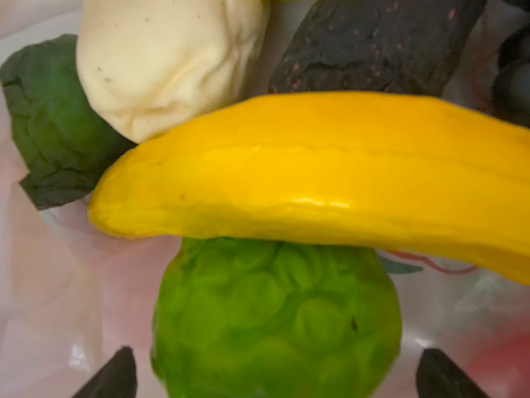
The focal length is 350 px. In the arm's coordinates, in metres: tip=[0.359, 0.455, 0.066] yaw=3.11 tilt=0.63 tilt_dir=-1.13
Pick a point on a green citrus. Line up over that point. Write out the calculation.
Green citrus: pixel (275, 342)
Spot straight below the gripper: (273, 370)
Offset right in the image: about 0.006 m
Offset up in the image: about 0.012 m
Image right, in the arm's axes = (cos(yaw), sin(yaw)) = (cos(3.11), sin(3.11)) = (-1.000, 0.032)
Image up, in the arm's axes = (-sin(yaw), cos(yaw)) = (-0.032, -1.000)
Move = offset right * image right + offset up * image up = 0.006 * (-1.000, 0.032) + 0.012 * (-0.032, -1.000) = (-0.006, -0.012) m
Goal = tip + move = (0.359, 0.455) + (-0.006, -0.012) = (0.353, 0.443) m
Distance to move = sqrt((-0.006)^2 + (-0.012)^2) = 0.013 m
Already lined up (within 0.02 m)? 0.013 < 0.02, so yes
